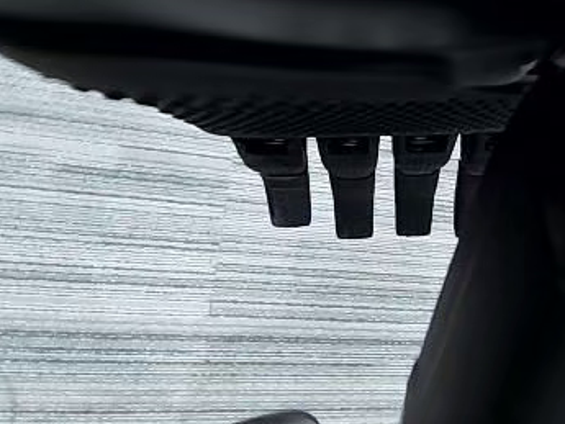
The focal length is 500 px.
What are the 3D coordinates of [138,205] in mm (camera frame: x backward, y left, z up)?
(-658, 169, 9)

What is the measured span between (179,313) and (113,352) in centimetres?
7.7

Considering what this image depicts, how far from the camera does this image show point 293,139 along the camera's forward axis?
0.13 metres

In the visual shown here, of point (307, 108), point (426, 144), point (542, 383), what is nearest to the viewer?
point (542, 383)

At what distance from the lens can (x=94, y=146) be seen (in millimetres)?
674

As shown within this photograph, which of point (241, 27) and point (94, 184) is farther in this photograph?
point (94, 184)

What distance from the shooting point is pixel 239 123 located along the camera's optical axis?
9.2cm

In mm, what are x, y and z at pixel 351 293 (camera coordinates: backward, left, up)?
(-632, -88, -104)

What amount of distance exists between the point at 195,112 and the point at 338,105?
24 millimetres

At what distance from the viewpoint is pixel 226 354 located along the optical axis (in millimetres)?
620

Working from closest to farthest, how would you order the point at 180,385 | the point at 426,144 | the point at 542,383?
the point at 542,383, the point at 426,144, the point at 180,385

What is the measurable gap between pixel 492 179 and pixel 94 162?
0.66 metres

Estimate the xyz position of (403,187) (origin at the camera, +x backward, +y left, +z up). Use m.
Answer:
(-0.160, -0.040, 0.008)

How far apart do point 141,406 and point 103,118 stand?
34.7cm

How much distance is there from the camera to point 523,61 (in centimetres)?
5.8

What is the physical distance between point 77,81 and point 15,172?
0.66 meters

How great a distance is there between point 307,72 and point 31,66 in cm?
3.6

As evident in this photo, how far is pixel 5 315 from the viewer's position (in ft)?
2.08

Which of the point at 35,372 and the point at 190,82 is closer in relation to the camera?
the point at 190,82

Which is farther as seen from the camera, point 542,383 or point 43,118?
point 43,118

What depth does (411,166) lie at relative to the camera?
14.5cm

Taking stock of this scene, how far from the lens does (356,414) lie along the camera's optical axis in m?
0.61

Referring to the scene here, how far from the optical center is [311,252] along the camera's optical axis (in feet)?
2.11
